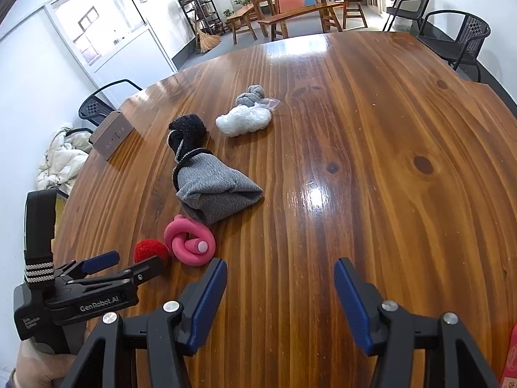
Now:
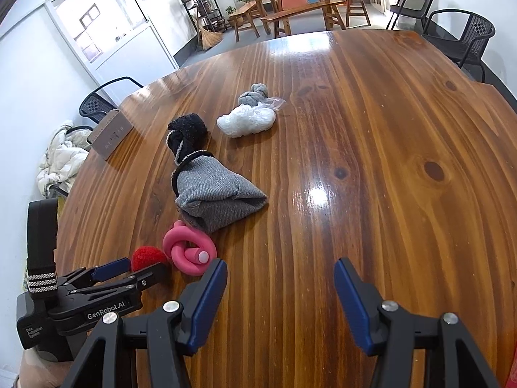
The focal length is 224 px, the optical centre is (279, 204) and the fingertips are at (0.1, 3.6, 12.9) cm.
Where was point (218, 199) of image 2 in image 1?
[217, 192]
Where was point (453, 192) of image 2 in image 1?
[442, 184]
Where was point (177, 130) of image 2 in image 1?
[177, 130]
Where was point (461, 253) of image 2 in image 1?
[450, 242]
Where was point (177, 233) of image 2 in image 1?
[178, 225]
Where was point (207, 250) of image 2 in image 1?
[206, 241]
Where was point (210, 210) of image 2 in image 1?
[209, 202]
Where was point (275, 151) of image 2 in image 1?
[270, 148]
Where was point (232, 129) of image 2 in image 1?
[230, 129]
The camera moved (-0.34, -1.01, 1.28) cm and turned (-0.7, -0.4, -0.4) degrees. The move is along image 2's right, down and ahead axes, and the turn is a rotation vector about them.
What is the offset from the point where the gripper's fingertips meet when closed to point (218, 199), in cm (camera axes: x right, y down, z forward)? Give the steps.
In image 1: (217, 192)
Lens distortion: small
Without the rotation = (217, 192) rotated by (0.7, 0.4, 0.4) degrees = (219, 189)
Disparity in y = 189 - 199 = -10 px
Pixels from centre = 189 - 204 = -15 px
Depth = (focal length * move down - pixels from centre * move ahead) / disparity = (224 * (-1.01) - (-15) * 1.28) / (-10) = (-226.24 - (-19.2)) / (-10) = -207.04 / (-10) = 20.7 cm
Right of the camera = (x - centre x) * depth / focal length = (218 - 279) * 20.7 / 224 = -5.6 cm
Down from the camera = (y - centre y) * depth / focal length = (199 - 204) * 20.7 / 224 = -0.5 cm
From the fingertips = (right, down, depth) - fingertips = (-5.6, -0.5, 20.7) - (0.1, 3.6, 12.9) = (-5.7, -4.1, 7.8) cm
Between the fingers? no
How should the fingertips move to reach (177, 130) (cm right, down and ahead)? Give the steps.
In image 1: (177, 130)
Lens distortion: too large to triangulate
Depth by eye: about 28.3 cm
Right of the camera: about -14.5 cm
Down from the camera: about -10.5 cm
From the fingertips = (right, down, depth) - fingertips = (-14.5, -10.5, 28.3) - (0.1, 3.6, 12.9) = (-14.6, -14.1, 15.4) cm
Between the fingers? no
